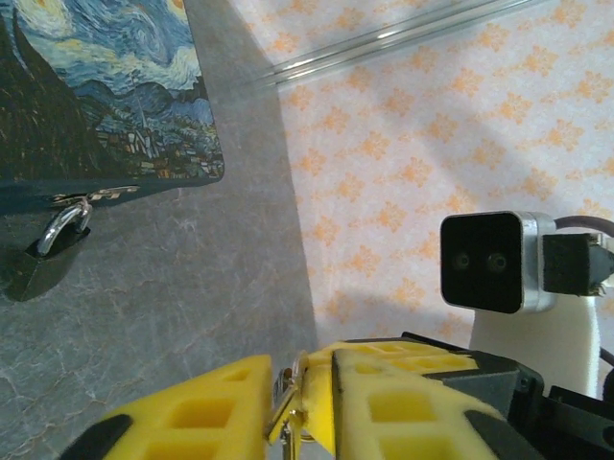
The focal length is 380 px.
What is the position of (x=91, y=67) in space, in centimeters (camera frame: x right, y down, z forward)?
(-7.6, -5.9, 13.5)

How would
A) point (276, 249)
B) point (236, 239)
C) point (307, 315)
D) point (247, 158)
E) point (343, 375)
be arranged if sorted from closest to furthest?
point (343, 375) → point (236, 239) → point (247, 158) → point (276, 249) → point (307, 315)

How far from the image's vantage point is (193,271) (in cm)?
30.8

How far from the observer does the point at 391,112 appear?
71.7cm

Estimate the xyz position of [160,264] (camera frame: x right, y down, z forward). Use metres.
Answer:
(-0.102, 0.024, 0.270)

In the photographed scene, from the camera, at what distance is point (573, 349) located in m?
0.141

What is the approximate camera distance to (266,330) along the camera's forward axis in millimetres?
425

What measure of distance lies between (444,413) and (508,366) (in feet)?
0.245

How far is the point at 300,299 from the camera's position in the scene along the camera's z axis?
578mm

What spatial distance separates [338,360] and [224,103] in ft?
1.378

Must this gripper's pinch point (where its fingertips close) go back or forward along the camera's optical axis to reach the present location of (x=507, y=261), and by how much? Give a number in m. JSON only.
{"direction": "forward", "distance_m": 0.056}

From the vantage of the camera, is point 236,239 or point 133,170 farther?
point 236,239

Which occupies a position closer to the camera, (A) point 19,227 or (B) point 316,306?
(A) point 19,227

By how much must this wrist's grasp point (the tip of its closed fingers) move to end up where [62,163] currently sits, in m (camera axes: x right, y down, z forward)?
(-0.074, -0.055, 0.021)

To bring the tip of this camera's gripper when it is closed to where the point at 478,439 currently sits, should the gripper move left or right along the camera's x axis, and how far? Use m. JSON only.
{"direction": "right", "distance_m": 0.025}

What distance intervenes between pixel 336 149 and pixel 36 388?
0.643m

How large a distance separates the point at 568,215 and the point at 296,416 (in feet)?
2.187

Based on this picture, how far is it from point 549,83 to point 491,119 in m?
0.108

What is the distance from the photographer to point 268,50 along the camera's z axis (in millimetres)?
720

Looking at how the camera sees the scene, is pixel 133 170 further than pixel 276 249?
No

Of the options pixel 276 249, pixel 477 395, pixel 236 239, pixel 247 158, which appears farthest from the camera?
pixel 276 249

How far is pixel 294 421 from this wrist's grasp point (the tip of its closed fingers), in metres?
0.022

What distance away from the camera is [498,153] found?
653 millimetres

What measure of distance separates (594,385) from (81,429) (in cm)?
22.3

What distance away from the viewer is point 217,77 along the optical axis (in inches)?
17.39

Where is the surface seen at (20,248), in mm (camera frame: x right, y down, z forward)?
(-130, 8, 173)

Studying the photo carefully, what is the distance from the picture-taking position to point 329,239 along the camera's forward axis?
28.06 inches
